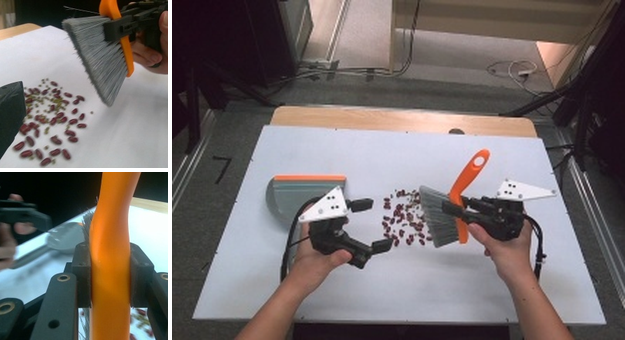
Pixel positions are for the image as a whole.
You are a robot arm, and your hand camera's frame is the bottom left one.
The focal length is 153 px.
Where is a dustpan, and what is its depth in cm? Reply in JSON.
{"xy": [62, 240], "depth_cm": 45.2}
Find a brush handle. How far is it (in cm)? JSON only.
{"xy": [111, 259], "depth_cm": 7.9}
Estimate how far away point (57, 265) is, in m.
0.37
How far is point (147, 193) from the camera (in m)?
1.53
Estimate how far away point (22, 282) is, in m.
0.36
